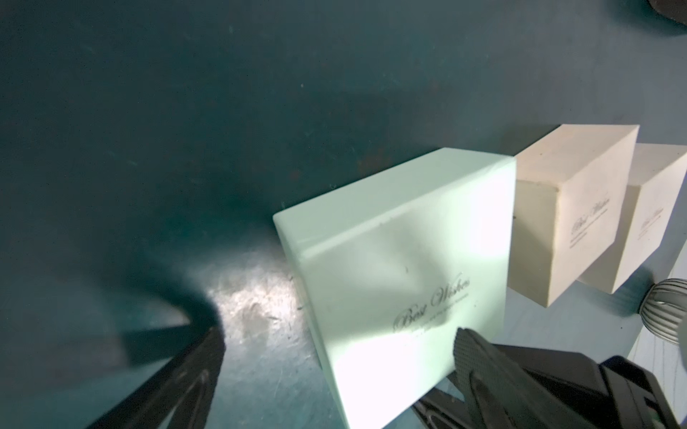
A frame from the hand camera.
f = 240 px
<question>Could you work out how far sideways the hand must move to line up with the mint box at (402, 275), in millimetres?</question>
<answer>right 20 mm</answer>
